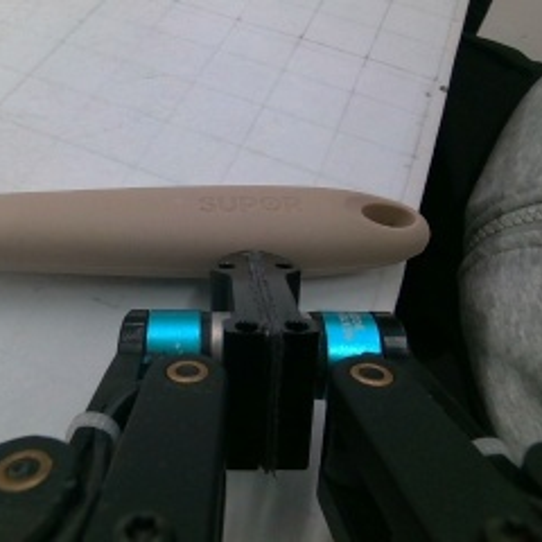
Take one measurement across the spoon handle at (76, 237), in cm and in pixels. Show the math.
True size ≈ 1.8 cm
Opposite edges: (75, 190), (77, 274)
Size in pixels = √((77 − 75)² + (274 − 190)²) = 84 px
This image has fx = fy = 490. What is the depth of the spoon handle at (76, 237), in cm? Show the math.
Depth = focal length × true size ÷ size in pixels = 490 × 1.8 ÷ 84 = 10.5 cm
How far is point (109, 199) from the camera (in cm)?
9.7
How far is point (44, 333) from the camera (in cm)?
10.6
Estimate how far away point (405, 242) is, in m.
0.10
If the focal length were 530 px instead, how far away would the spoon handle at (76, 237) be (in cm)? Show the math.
Depth = focal length × true size ÷ size in pixels = 530 × 1.8 ÷ 84 = 11.4 cm
